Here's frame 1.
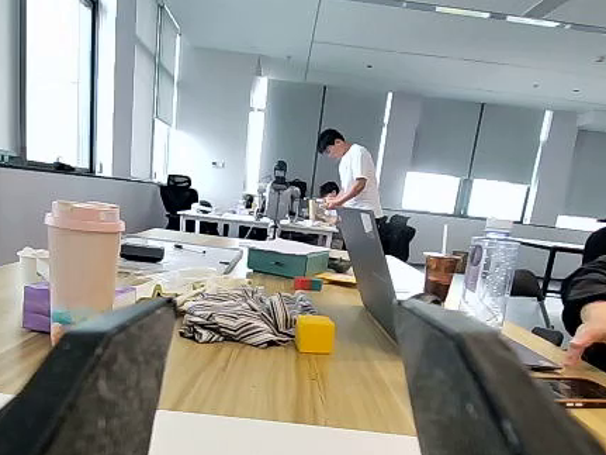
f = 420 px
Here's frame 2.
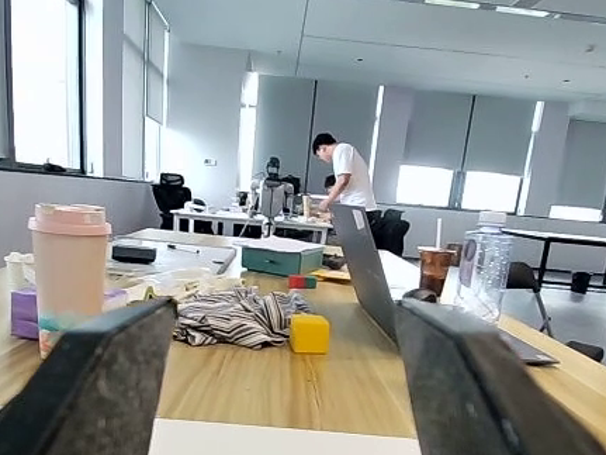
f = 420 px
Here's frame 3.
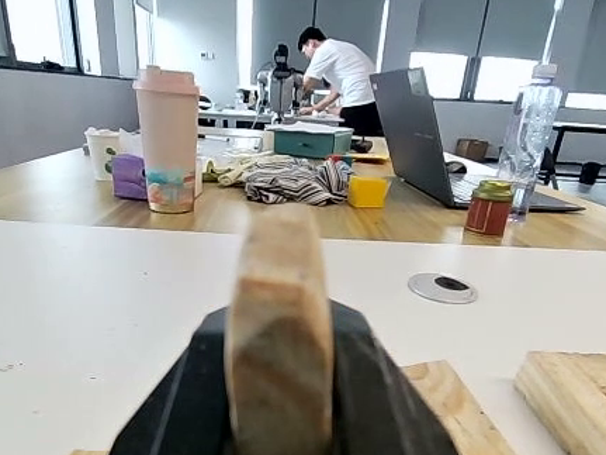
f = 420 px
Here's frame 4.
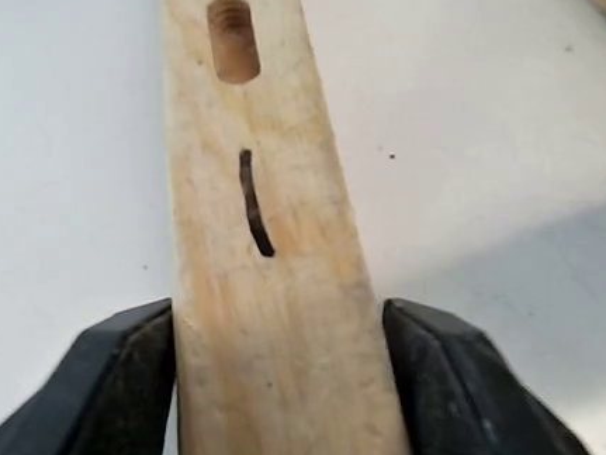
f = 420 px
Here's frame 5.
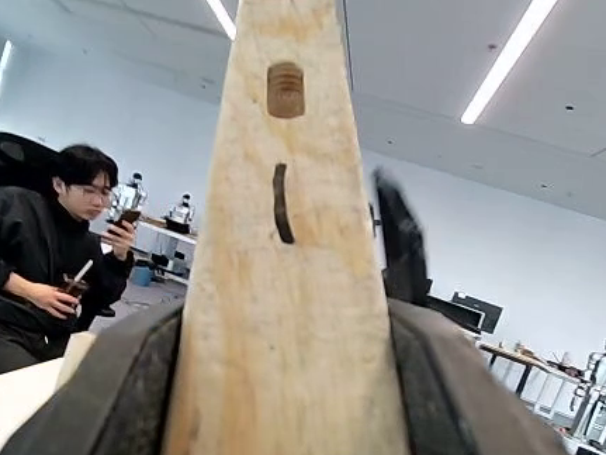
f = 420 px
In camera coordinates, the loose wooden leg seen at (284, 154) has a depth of 10.4 centimeters.
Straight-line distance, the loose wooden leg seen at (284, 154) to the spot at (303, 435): 6.3 centimeters.
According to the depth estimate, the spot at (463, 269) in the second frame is 59.9 centimeters from the camera.
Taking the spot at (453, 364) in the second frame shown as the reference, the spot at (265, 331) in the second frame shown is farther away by 52.6 centimeters.
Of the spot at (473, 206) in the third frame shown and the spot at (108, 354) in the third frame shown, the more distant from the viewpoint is the spot at (473, 206) in the third frame shown.
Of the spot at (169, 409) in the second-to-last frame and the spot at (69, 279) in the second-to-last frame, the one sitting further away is the spot at (69, 279) in the second-to-last frame.
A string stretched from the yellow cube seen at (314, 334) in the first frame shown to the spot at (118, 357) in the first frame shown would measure 51.2 centimeters.
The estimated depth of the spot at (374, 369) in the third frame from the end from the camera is 6.5 centimeters.
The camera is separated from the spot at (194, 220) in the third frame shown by 52.6 centimeters.
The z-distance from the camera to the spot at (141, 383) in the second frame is 7.8 centimeters.
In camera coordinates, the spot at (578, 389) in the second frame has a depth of 54.7 centimeters.
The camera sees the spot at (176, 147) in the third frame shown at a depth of 53.8 centimeters.
